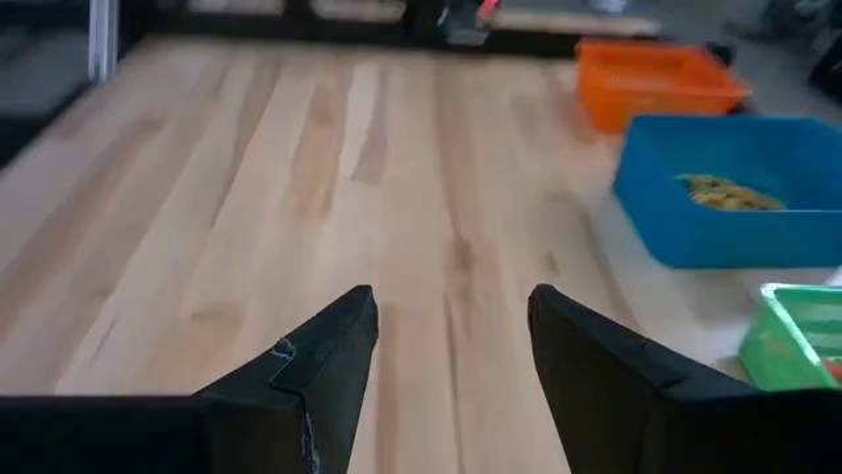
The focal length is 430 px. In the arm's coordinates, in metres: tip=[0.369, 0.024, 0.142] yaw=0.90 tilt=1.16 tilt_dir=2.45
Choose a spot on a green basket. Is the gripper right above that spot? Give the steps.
Green basket: pixel (793, 337)
Spot straight below the gripper: below the picture
Error right in the picture ~ 0.194 m
Error up in the picture ~ 0.058 m
Picture right, in the arm's axes = (cos(yaw), sin(yaw)) = (cos(0.90), sin(0.90)) = (0.622, 0.783)
Picture up, in the arm's axes = (-sin(yaw), cos(yaw)) = (-0.783, 0.622)
Move = error right * picture right + error up * picture up = 0.194 * (0.622, 0.783) + 0.058 * (-0.783, 0.622) = (0.075, 0.188) m
Target = tip + move = (0.369, 0.024) + (0.075, 0.188) = (0.444, 0.212) m
Distance to move = sqrt(0.075**2 + 0.188**2) = 0.202 m
Lined up (within 0.02 m)? 0.202 >= 0.02, so no
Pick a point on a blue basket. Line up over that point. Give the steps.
Blue basket: pixel (772, 153)
Spot straight below the gripper: below the picture
Error right in the picture ~ 0.328 m
Error up in the picture ~ 0.275 m
Picture right, in the arm's axes = (cos(yaw), sin(yaw)) = (cos(0.90), sin(0.90)) = (0.622, 0.783)
Picture up, in the arm's axes = (-sin(yaw), cos(yaw)) = (-0.783, 0.622)
Move = error right * picture right + error up * picture up = 0.328 * (0.622, 0.783) + 0.275 * (-0.783, 0.622) = (-0.011, 0.428) m
Target = tip + move = (0.369, 0.024) + (-0.011, 0.428) = (0.358, 0.452) m
Distance to move = sqrt((-0.011)**2 + 0.428**2) = 0.428 m
Lined up before the move (within 0.02 m)? 0.428 >= 0.02, so no
